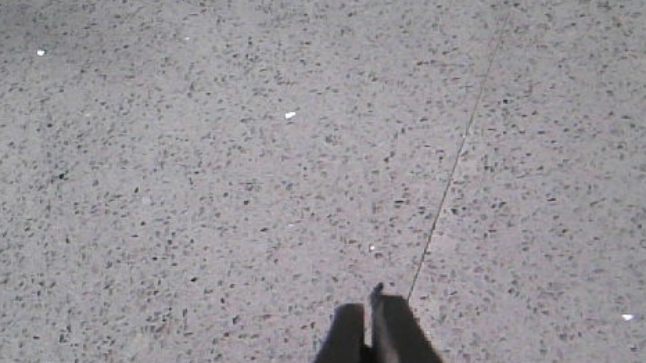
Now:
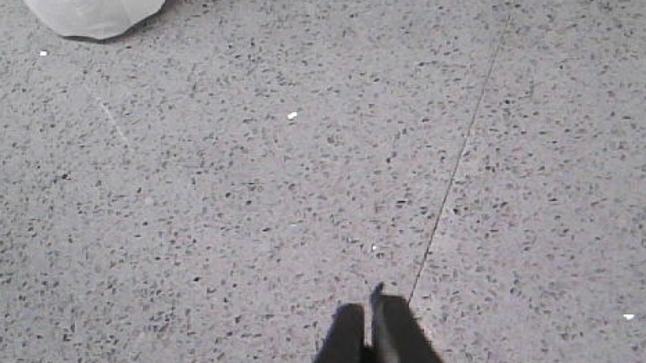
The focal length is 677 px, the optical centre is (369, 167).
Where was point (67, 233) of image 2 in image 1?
[64, 233]
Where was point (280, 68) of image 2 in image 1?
[278, 67]
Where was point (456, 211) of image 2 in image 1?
[454, 211]
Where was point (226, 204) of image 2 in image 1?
[224, 204]
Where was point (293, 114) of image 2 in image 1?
[291, 113]
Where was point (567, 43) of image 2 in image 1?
[566, 42]
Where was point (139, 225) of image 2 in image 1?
[136, 225]
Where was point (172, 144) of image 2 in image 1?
[170, 144]
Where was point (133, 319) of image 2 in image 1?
[130, 319]
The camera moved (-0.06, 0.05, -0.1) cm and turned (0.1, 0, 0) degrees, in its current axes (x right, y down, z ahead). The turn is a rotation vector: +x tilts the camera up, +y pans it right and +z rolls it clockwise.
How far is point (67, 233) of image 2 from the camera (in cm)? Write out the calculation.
Match in image 1: (64, 233)
Lens distortion: small
Corrected for the turn = (64, 233) rotated by (-0.1, 0, 0) degrees = (64, 234)
Shift in x = 64 − 67 = -3 px, too small to triangulate
Depth by eye ≈ 27.4 cm
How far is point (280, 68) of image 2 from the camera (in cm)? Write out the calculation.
Match in image 1: (278, 67)
Lens distortion: small
Corrected for the turn = (278, 67) rotated by (-0.1, 0, 0) degrees = (278, 68)
Shift in x = 278 − 280 = -2 px, too small to triangulate
Depth by eye ≈ 31.7 cm
